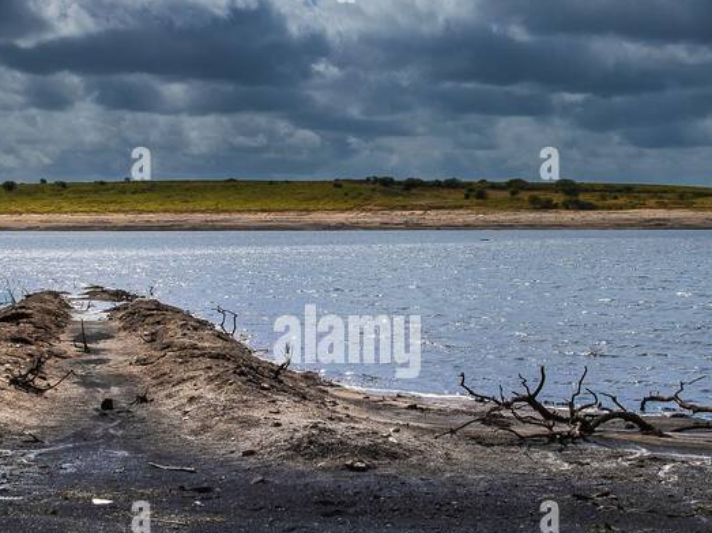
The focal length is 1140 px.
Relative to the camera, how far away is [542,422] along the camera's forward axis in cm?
1944

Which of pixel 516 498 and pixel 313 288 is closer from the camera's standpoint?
pixel 516 498

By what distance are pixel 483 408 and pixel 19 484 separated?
416 inches

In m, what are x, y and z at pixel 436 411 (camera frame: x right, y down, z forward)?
(1.59, 2.88, 22.38)

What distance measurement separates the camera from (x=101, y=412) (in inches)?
778

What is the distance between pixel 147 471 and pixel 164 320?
14562 millimetres

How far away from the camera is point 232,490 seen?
1474 centimetres

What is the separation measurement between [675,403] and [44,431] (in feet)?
41.4

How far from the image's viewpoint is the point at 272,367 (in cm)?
2277

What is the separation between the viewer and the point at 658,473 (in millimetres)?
15888

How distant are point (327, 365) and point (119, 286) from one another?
1312 inches

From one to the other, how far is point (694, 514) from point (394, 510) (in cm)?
361

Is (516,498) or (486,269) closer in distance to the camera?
(516,498)

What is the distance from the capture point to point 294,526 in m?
12.9

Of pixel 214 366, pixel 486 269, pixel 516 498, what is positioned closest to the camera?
pixel 516 498

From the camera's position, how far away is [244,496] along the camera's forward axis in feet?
47.2

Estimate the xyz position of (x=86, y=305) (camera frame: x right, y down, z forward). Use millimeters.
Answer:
(-10106, 1490, 42749)

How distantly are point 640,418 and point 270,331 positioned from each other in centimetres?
2222

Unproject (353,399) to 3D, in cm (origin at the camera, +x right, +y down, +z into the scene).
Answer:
(-6, 280, 2379)

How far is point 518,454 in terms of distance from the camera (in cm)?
1739

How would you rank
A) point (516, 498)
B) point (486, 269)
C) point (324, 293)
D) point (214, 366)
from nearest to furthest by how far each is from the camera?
point (516, 498)
point (214, 366)
point (324, 293)
point (486, 269)

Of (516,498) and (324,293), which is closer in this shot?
(516,498)

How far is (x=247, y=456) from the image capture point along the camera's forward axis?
16598mm
